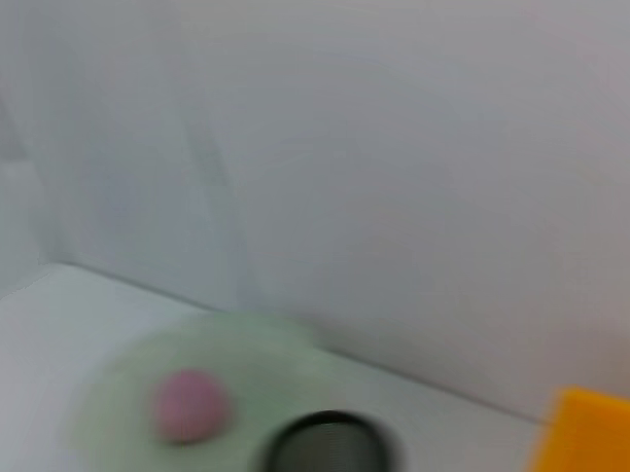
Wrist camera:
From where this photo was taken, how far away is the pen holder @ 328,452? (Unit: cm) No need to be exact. 39
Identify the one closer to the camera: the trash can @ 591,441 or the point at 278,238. trash can @ 591,441
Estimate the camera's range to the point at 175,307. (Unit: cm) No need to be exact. 79
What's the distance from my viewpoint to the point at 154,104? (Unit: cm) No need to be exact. 62
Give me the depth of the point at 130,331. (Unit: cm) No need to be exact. 75
